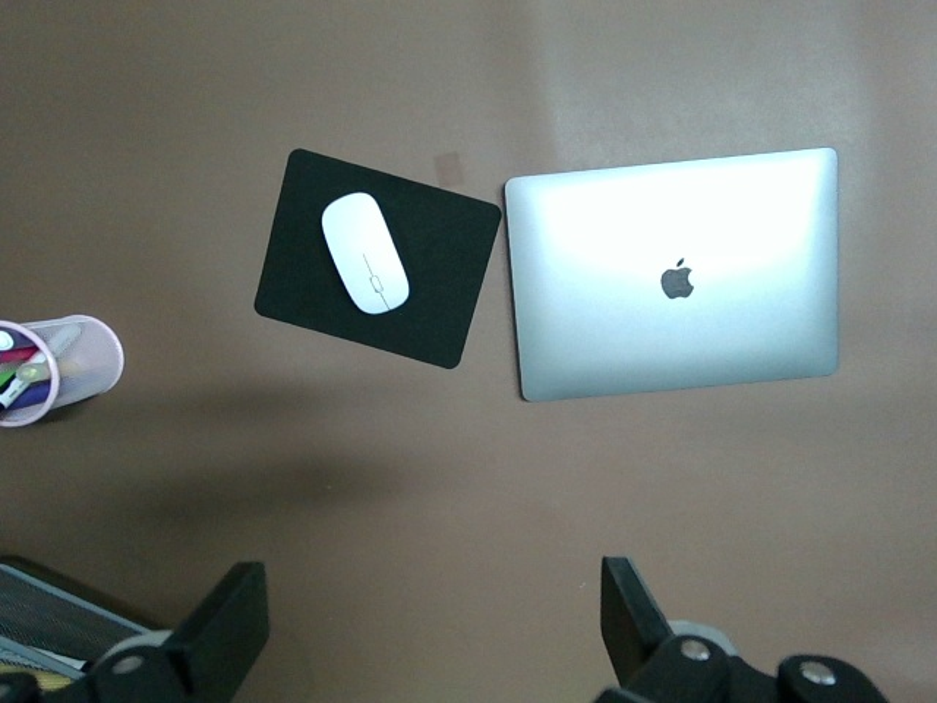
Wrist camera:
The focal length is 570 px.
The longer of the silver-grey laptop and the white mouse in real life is the silver-grey laptop.
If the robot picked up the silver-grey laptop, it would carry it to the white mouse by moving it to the left in the frame.
